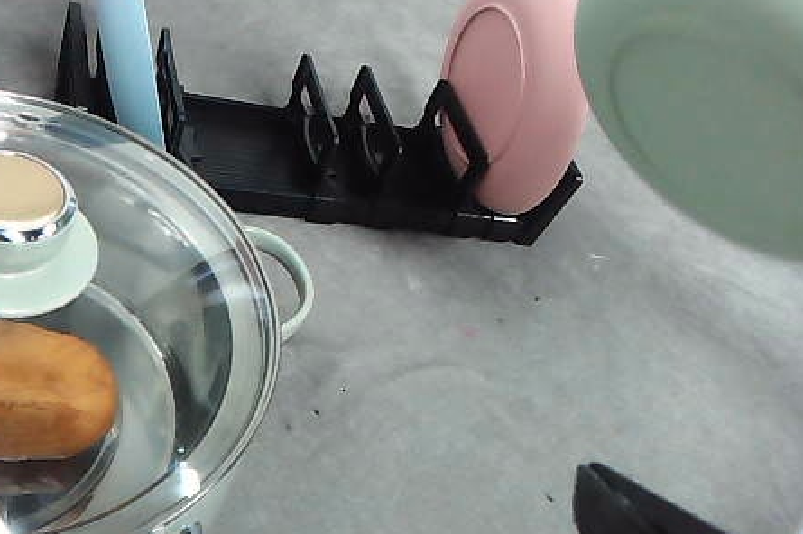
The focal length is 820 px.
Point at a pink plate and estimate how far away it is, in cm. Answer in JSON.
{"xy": [509, 64], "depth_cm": 60.9}
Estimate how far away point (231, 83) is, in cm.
73.6
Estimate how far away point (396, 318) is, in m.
0.61
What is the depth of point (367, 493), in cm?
49.7
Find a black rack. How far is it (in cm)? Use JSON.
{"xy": [293, 159], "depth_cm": 68.0}
